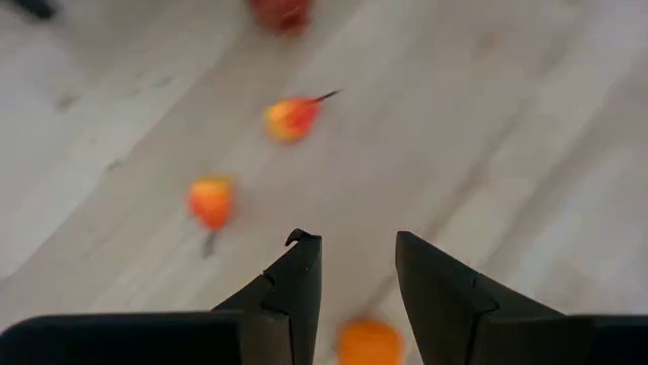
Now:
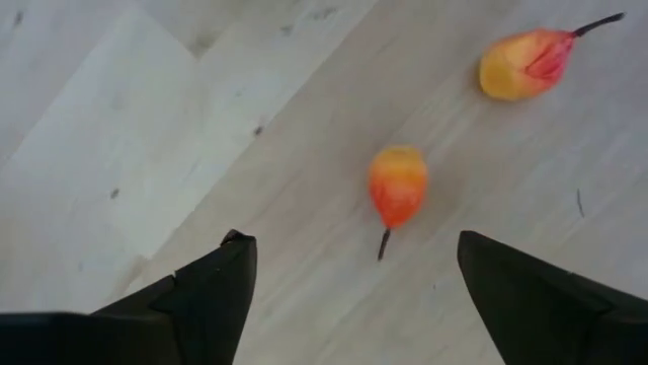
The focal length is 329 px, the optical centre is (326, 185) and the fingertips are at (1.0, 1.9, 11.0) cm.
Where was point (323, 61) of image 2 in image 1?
[163, 115]
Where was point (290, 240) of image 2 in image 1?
[139, 248]
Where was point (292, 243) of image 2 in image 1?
[140, 251]
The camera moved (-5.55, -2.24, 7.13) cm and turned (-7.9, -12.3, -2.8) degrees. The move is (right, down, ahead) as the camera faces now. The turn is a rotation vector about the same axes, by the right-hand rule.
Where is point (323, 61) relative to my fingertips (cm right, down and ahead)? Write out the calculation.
Same point in image 1: (163, 115)
Lens distortion: small
With the camera's turn undone = (163, 115) rotated by (7.9, 12.3, 2.8) degrees = (244, 67)
Shift in x = 244 - 323 = -79 px
Pixels from centre = 244 - 326 = -82 px
Depth = (focal length * move right - pixels from centre * move ahead) / shift = (329 * (-5.55) - (-82) * 7.13) / (-79) = (-1825.95 - (-584.66)) / (-79) = -1241.29 / (-79) = 15.7 cm
Right of the camera = (x - centre x) * depth / focal length = (323 - 326) * 15.7 / 329 = -0.1 cm
Down from the camera = (y - centre y) * depth / focal length = (61 - 185) * 15.7 / 329 = -5.9 cm
Offset = (right, down, depth) - fingertips = (-0.1, -5.9, 15.7) - (1.0, 1.9, 11.0) = (-1.1, -7.8, 4.7) cm
Between the fingers? no
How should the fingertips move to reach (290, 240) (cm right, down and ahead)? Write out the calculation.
Same point in image 1: (139, 248)
Lens distortion: small
With the camera's turn undone = (139, 248) rotated by (7.9, 12.3, 2.8) degrees = (224, 192)
Shift in x = 224 - 290 = -66 px
Pixels from centre = 224 - 326 = -102 px
Depth = (focal length * move right - pixels from centre * move ahead) / shift = (329 * (-5.55) - (-102) * 7.13) / (-66) = (-1825.95 - (-727.26)) / (-66) = -1098.69 / (-66) = 16.6 cm
Right of the camera = (x - centre x) * depth / focal length = (290 - 326) * 16.6 / 329 = -1.8 cm
Down from the camera = (y - centre y) * depth / focal length = (240 - 185) * 16.6 / 329 = 2.8 cm
Offset = (right, down, depth) - fingertips = (-1.8, 2.8, 16.6) - (1.0, 1.9, 11.0) = (-2.8, 0.9, 5.6) cm
Between the fingers? no
